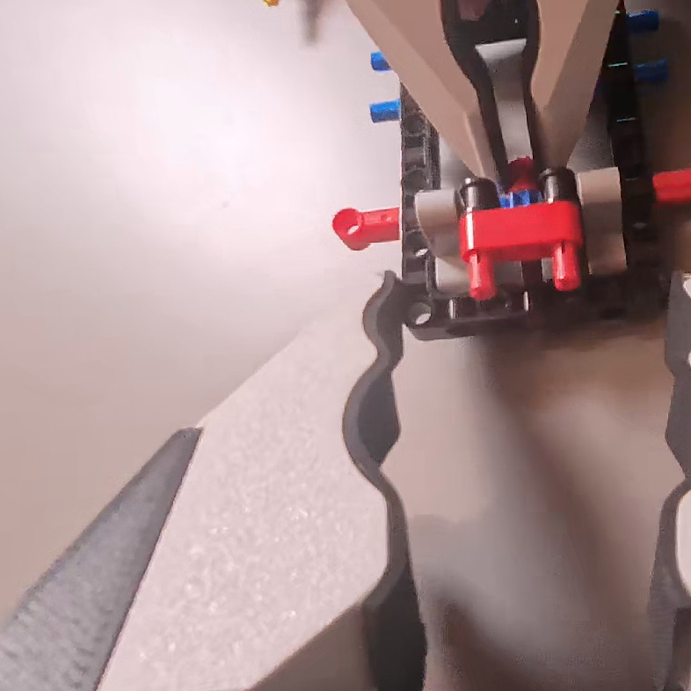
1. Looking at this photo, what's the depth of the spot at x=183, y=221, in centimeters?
21.6 cm
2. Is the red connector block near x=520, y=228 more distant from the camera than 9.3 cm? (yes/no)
yes
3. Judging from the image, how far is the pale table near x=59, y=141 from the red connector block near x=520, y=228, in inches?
6.8 in
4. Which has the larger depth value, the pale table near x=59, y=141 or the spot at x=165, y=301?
the pale table near x=59, y=141
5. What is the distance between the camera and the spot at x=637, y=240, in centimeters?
14.1 cm
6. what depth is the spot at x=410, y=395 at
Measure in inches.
6.5 in
